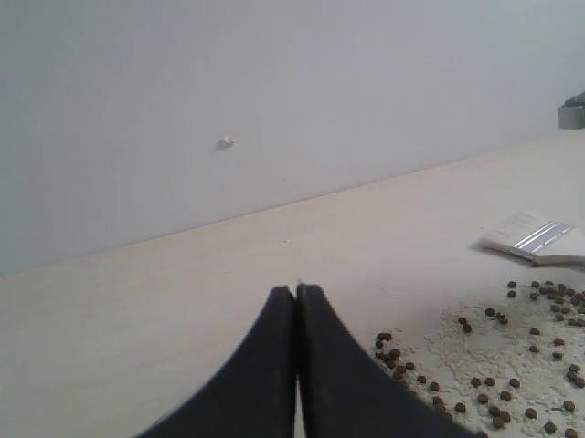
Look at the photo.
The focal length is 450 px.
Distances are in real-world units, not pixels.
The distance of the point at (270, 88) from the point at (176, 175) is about 19.2 centimetres.
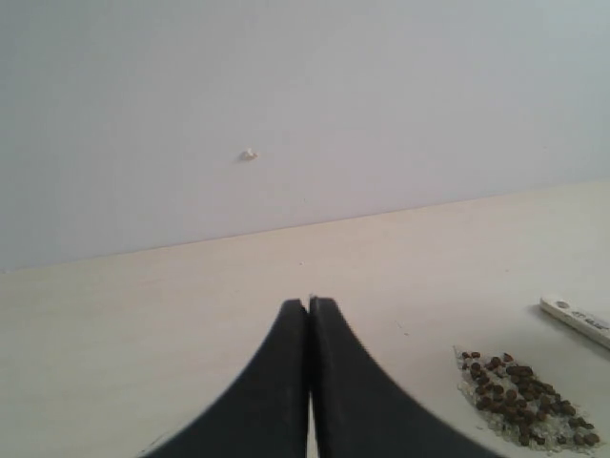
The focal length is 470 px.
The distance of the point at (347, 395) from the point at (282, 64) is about 61.9 centimetres.
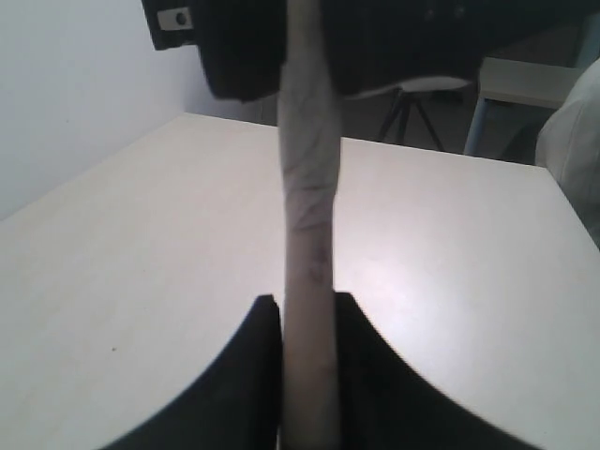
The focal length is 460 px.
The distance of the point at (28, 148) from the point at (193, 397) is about 57.2 centimetres.
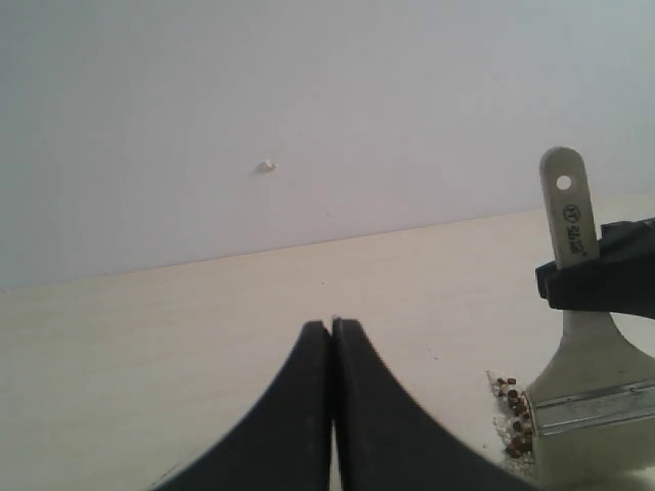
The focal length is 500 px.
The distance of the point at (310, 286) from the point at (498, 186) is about 37.7 centimetres.
